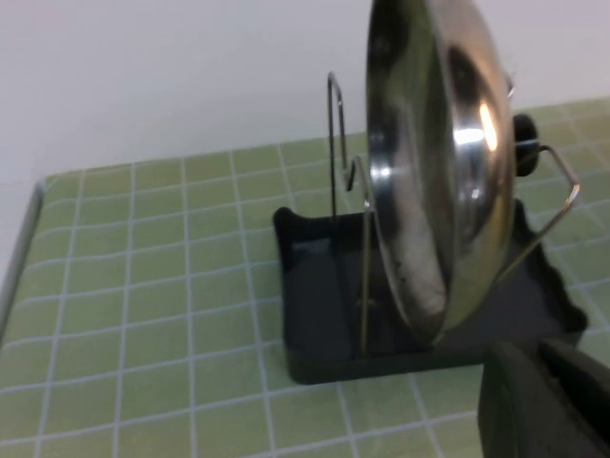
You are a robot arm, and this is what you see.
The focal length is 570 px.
Give me the depth of pixel <431, 294>. No need to be exact. Tell me briefly.
=> I'd estimate 381 millimetres.
Give me the depth of pixel <284, 222>. No need to be exact. Tell me briefly.
=> I'd estimate 495 millimetres.
Give me the depth of the dark tray at <319, 316>. No need to be exact. Tell me briefly.
=> I'd estimate 450 millimetres.
Give me the depth of pixel <204, 356>. No need to be exact. Tell me briefly.
=> I'd estimate 426 millimetres.
Give me the depth of pixel <60, 225>. No need to be exact. Tell me briefly.
=> I'd estimate 552 millimetres.
